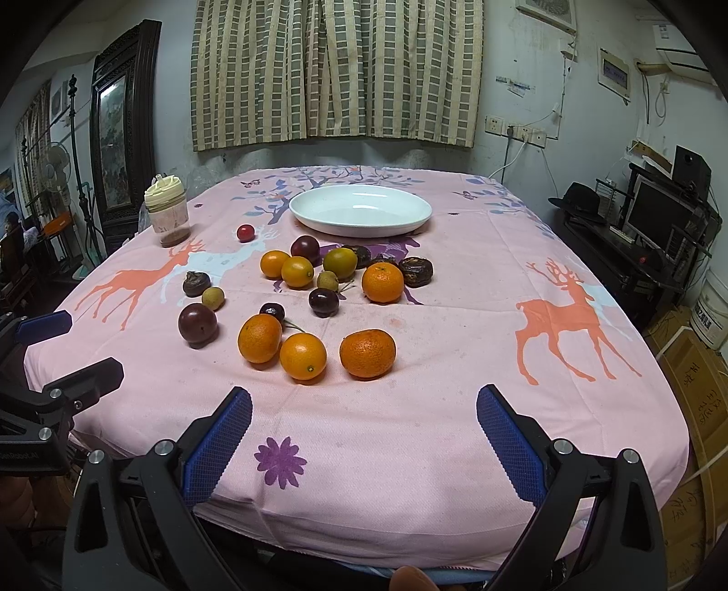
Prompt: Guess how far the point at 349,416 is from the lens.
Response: approx. 0.181 meters

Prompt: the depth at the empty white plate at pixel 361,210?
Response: approx. 0.524 meters

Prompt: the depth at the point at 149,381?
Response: approx. 0.191 meters

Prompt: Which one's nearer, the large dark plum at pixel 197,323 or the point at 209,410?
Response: the point at 209,410

